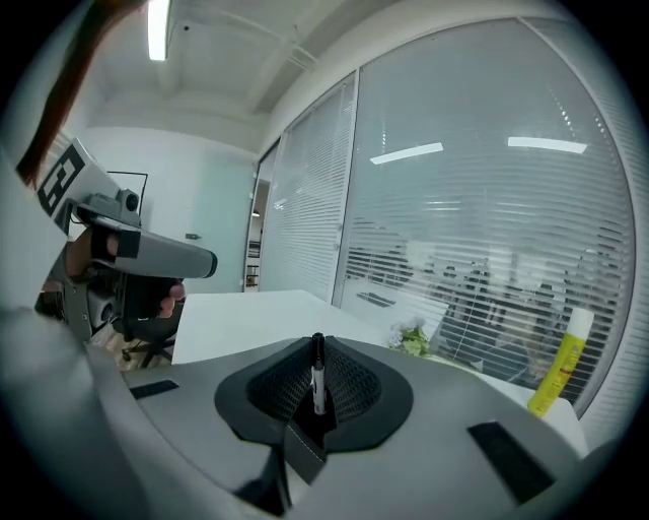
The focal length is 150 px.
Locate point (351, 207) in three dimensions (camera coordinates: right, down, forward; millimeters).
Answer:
(119, -230, 659)

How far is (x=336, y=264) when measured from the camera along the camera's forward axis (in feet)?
2.26

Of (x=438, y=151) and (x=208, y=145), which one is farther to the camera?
(x=208, y=145)

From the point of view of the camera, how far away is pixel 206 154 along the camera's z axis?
5.049ft

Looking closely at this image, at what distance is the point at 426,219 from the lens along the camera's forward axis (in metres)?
0.42

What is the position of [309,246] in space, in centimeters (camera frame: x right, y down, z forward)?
(-8.5, -7.3, 86.5)

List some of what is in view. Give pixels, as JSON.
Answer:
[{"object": "marker", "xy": [317, 378]}]

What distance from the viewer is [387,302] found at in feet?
1.67

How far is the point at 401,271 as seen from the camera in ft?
1.58

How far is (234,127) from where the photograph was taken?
66.82 inches

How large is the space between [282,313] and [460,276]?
58.7 centimetres

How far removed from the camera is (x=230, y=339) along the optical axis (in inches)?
12.77

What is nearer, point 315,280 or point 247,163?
point 315,280

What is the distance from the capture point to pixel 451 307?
35.3 centimetres

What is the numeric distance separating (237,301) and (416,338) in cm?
63.2

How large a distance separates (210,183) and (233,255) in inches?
41.52

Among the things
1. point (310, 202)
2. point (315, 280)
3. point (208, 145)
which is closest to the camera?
point (315, 280)

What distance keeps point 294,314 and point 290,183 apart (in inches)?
39.27
